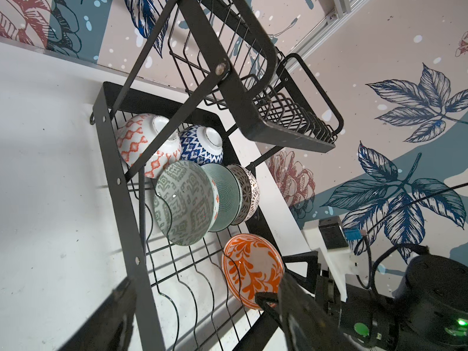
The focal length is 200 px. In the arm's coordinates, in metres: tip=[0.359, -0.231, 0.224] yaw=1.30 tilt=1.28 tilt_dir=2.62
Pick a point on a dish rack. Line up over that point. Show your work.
Dish rack: at (204, 320)
Where the gripper would land: (84, 324)
Gap right in the picture ~ 0.168 m
Gap up in the picture ~ 0.015 m
Picture right, in the arm's axes = (cos(yaw), sin(yaw)) = (cos(1.30), sin(1.30)) = (0.267, 0.964)
Picture up, in the arm's axes = (-sin(yaw), cos(yaw)) = (-0.964, 0.267)
Move = gap right * picture right + gap up * picture up = 0.168 * (0.267, 0.964) + 0.015 * (-0.964, 0.267) = (0.030, 0.166) m
Target = tip + move = (0.359, -0.231) + (0.030, 0.166) = (0.389, -0.065) m
Distance to move = sqrt(0.030**2 + 0.166**2) = 0.169 m
Already lined up (within 0.02 m)? 0.169 >= 0.02, so no
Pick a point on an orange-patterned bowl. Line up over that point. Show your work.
Orange-patterned bowl: at (251, 260)
Where the gripper would land: (84, 324)
Gap right in the picture ~ 0.229 m
Gap up in the picture ~ 0.097 m
Picture right, in the arm's axes = (cos(yaw), sin(yaw)) = (cos(1.30), sin(1.30)) = (0.267, 0.964)
Picture up, in the arm's axes = (-sin(yaw), cos(yaw)) = (-0.964, 0.267)
Move = gap right * picture right + gap up * picture up = 0.229 * (0.267, 0.964) + 0.097 * (-0.964, 0.267) = (-0.032, 0.247) m
Target = tip + move = (0.359, -0.231) + (-0.032, 0.247) = (0.327, 0.016) m
Distance to move = sqrt((-0.032)**2 + 0.247**2) = 0.249 m
Already lined up (within 0.02 m)? 0.249 >= 0.02, so no
